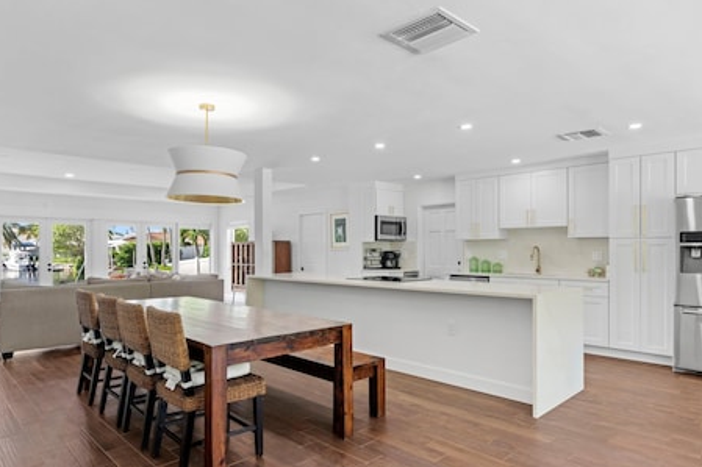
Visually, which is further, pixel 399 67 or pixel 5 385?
pixel 5 385

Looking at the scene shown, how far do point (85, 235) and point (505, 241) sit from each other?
817cm

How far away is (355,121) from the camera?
14.0 ft

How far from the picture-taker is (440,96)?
3.64m

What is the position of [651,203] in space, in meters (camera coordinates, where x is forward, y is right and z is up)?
(5.39, 3.13, 0.30)

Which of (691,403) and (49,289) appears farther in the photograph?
(49,289)

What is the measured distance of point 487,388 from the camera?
4.09m

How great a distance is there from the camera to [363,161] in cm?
617

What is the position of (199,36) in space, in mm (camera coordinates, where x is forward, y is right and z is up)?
(2572, -809, 1040)

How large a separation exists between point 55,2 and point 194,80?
1057mm

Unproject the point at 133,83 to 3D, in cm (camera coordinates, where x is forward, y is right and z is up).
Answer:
(322, -146, 100)

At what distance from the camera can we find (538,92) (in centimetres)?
362

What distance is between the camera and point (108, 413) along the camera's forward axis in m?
3.46

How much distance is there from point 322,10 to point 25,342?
5.02 m

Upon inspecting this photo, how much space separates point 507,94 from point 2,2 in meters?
3.09

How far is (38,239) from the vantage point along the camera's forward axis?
916 cm

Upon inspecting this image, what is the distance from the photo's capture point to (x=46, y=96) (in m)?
3.42

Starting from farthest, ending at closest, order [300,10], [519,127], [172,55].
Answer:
1. [519,127]
2. [172,55]
3. [300,10]

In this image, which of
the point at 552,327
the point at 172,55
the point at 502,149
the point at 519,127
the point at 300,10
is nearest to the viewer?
the point at 300,10

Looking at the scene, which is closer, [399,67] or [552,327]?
[399,67]

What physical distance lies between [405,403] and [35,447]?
2.54 metres

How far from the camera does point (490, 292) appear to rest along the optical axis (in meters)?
3.84

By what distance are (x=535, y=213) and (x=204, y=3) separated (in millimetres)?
5331
